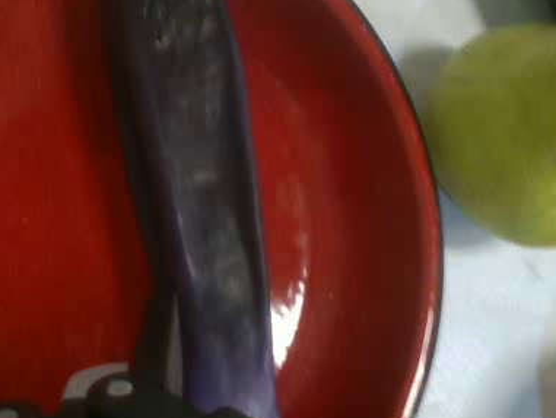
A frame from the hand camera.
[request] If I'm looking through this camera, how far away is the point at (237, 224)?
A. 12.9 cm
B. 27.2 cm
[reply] B. 27.2 cm
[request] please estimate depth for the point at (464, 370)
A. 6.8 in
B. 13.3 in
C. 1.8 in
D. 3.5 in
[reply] B. 13.3 in
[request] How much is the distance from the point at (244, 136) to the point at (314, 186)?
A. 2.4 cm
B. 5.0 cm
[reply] B. 5.0 cm
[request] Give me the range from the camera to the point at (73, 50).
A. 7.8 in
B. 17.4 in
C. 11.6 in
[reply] C. 11.6 in
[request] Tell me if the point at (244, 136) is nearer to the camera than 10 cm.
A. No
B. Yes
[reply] A. No
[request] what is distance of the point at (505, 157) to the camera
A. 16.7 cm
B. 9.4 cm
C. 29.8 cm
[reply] C. 29.8 cm
